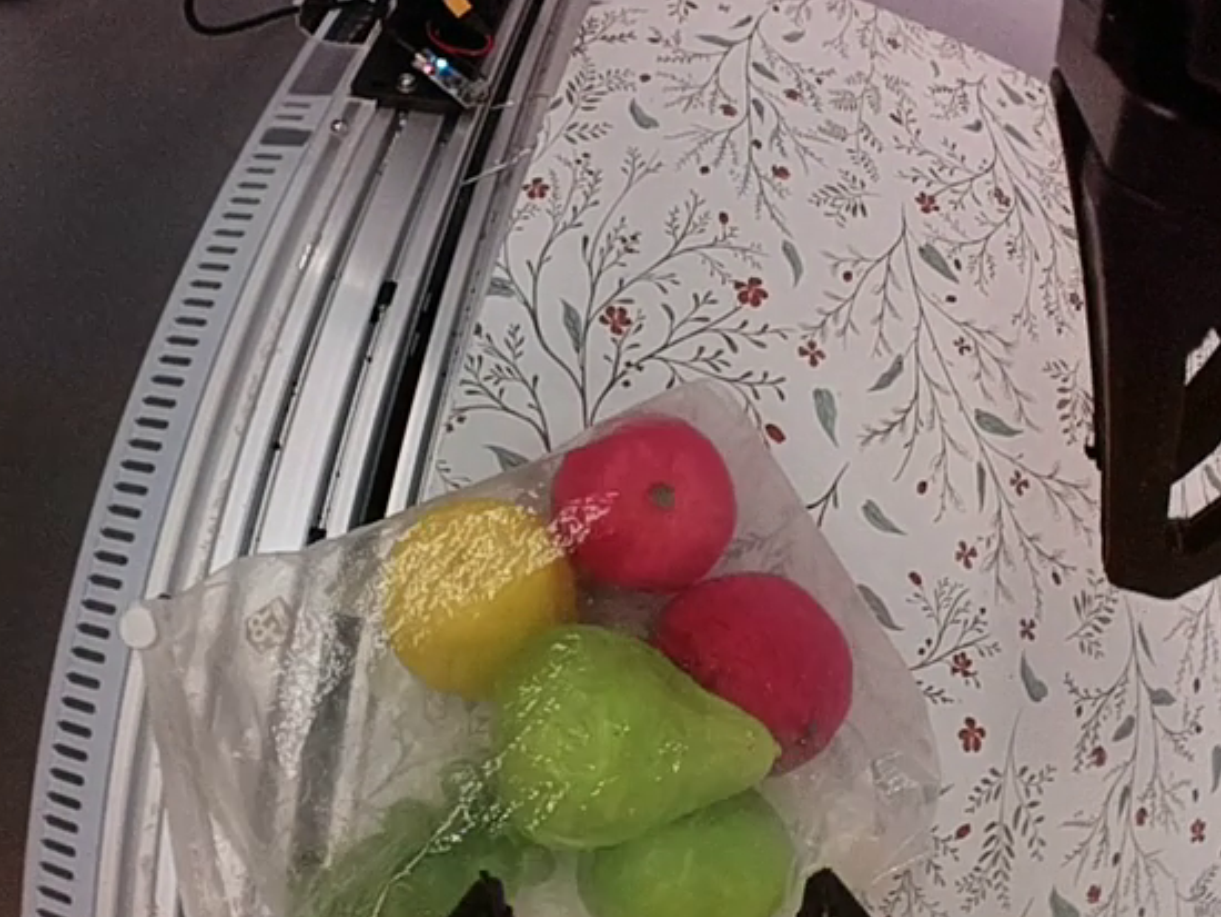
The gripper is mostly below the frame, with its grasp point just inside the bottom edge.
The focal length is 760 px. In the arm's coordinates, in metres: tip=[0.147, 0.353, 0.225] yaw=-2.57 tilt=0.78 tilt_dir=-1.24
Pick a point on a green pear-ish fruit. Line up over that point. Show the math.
Green pear-ish fruit: pixel (611, 744)
Spot straight below the gripper: (555, 824)
Error right in the picture ~ 0.017 m
Error up in the picture ~ 0.025 m
Picture right, in the arm's axes = (cos(yaw), sin(yaw)) = (cos(-2.57), sin(-2.57)) = (-0.841, -0.541)
Picture up, in the arm's axes = (-sin(yaw), cos(yaw)) = (0.541, -0.841)
Move = error right * picture right + error up * picture up = 0.017 * (-0.841, -0.541) + 0.025 * (0.541, -0.841) = (-0.001, -0.030) m
New position = tip + move = (0.147, 0.353) + (-0.001, -0.030) = (0.146, 0.323) m
Length of the move = sqrt((-0.001)**2 + (-0.030)**2) = 0.030 m
Lined up to begin with (within 0.02 m)? 0.030 >= 0.02, so no
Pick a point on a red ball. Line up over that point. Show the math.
Red ball: pixel (751, 636)
Spot straight below the gripper: (555, 824)
Error right in the picture ~ 0.069 m
Error up in the picture ~ 0.060 m
Picture right, in the arm's axes = (cos(yaw), sin(yaw)) = (cos(-2.57), sin(-2.57)) = (-0.841, -0.541)
Picture up, in the arm's axes = (-sin(yaw), cos(yaw)) = (0.541, -0.841)
Move = error right * picture right + error up * picture up = 0.069 * (-0.841, -0.541) + 0.060 * (0.541, -0.841) = (-0.026, -0.088) m
New position = tip + move = (0.147, 0.353) + (-0.026, -0.088) = (0.121, 0.265) m
Length of the move = sqrt((-0.026)**2 + (-0.088)**2) = 0.092 m
Lined up to begin with (within 0.02 m)? 0.092 >= 0.02, so no
